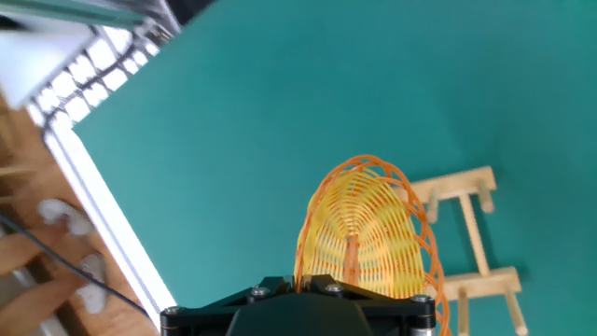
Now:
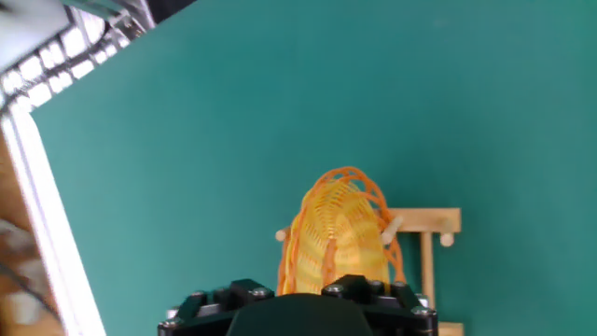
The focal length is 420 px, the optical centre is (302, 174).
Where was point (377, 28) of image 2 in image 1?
out of view
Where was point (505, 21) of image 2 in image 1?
out of view
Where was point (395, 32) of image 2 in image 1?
out of view
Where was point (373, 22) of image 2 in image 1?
out of view
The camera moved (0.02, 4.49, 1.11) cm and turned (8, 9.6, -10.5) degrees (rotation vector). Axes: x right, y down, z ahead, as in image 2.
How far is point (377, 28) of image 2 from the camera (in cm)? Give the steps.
Same point in image 1: out of view, so can't triangulate
Estimated depth ≈ 41.0 cm
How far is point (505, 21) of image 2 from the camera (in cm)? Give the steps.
Same point in image 1: out of view, so can't triangulate
Estimated depth ≈ 38.0 cm
